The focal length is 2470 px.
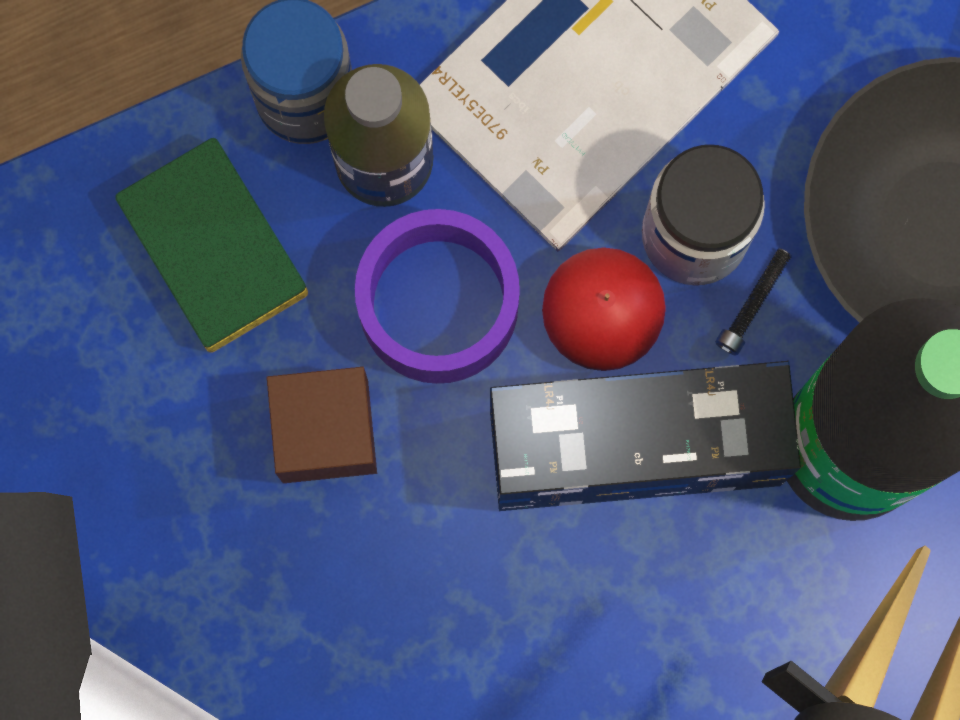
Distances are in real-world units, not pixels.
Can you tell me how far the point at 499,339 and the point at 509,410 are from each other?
0.066 m

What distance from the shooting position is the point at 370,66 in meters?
1.359

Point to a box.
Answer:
(644,435)

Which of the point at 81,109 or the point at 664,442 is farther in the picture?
the point at 81,109

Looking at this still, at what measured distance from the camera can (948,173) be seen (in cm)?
145.3

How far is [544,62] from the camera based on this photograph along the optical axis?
145.7cm

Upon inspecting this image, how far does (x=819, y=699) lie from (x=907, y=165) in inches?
19.68

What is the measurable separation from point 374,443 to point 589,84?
9.72 inches

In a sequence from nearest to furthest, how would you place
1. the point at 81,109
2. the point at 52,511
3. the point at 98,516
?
the point at 52,511
the point at 98,516
the point at 81,109

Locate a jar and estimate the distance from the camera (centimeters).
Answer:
[702, 214], 134.7 centimeters

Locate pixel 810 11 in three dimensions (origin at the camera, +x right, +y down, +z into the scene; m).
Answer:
(0.197, -0.208, 1.472)

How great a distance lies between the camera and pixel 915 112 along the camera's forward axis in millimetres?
1443

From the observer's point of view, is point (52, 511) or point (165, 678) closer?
point (52, 511)

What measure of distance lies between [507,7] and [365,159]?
16.9 centimetres

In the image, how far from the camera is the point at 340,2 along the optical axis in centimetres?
238.1

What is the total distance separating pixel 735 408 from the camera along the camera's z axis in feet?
4.394

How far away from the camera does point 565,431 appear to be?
1337mm

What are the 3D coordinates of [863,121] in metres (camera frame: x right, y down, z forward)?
(0.223, -0.139, 1.432)

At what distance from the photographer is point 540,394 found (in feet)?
4.398
